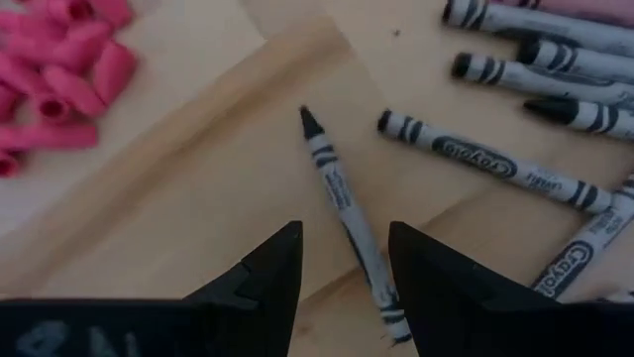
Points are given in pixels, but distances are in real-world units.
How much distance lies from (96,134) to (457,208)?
0.142 metres

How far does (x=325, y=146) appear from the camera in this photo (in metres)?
0.117

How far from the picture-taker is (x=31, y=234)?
13.0 cm

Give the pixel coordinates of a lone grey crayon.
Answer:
(346, 202)

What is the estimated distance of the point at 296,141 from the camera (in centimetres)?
12.0

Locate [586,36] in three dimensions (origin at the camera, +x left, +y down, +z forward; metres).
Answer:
(-0.088, -0.048, 0.105)

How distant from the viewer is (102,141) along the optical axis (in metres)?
0.128

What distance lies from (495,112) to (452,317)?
0.079m

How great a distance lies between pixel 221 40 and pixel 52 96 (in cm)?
6.7

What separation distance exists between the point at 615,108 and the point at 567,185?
29 mm

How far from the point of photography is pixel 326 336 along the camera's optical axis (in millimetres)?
118

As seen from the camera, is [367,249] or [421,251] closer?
[421,251]

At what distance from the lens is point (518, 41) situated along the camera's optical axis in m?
0.112

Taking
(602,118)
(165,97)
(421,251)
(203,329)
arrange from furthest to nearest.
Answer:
(165,97)
(602,118)
(421,251)
(203,329)

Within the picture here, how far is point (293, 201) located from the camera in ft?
0.394

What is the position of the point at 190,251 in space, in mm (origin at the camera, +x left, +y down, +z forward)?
(50, 27, 124)

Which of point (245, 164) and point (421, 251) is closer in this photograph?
point (421, 251)

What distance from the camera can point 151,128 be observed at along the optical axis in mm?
126
